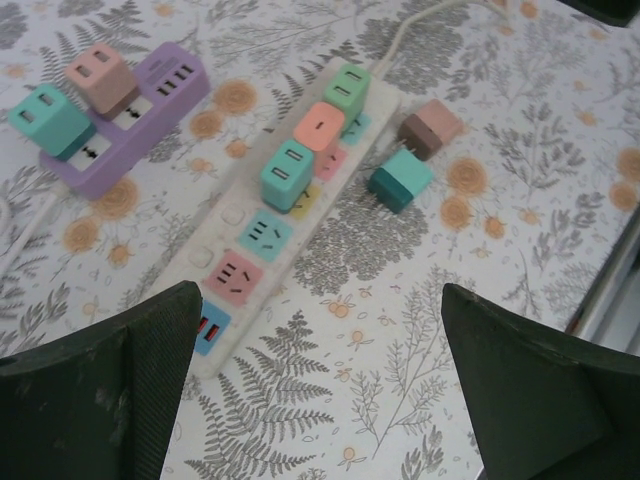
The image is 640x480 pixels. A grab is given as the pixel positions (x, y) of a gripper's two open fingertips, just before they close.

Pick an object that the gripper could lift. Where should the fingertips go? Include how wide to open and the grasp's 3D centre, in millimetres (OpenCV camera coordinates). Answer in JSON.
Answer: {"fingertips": [[375, 160], [428, 199]], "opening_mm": 61, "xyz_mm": [80, -56, 363]}

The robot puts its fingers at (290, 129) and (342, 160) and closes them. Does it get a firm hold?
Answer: Yes

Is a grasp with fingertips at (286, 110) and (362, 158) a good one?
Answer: Yes

